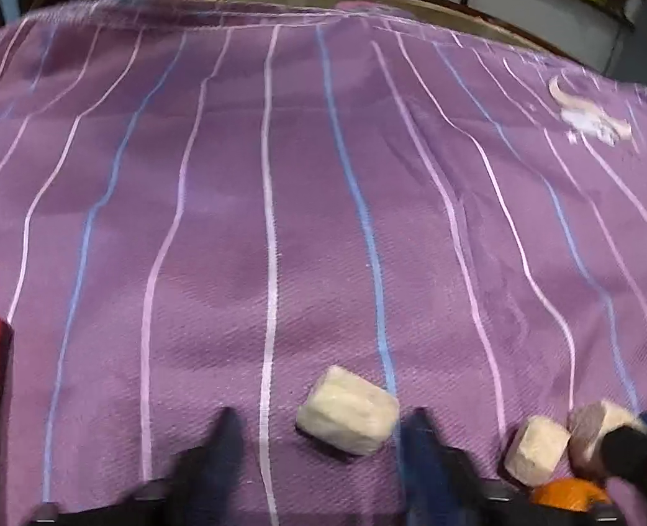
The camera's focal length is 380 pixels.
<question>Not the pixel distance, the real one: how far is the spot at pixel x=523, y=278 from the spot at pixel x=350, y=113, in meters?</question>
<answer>roughly 0.143 meters</answer>
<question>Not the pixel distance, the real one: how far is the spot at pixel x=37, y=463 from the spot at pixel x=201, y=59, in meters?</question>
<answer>roughly 0.309 meters</answer>
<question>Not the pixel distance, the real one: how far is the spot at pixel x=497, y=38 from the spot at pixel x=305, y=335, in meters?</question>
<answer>roughly 0.514 meters</answer>
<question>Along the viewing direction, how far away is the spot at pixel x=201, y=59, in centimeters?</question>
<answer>Somewhere near 28.2 centimeters.</answer>
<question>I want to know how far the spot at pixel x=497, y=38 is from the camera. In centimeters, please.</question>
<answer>Roughly 42.6 centimeters from the viewpoint.</answer>
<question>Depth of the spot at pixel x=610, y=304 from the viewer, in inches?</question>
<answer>Estimated at 6.4 inches.</answer>
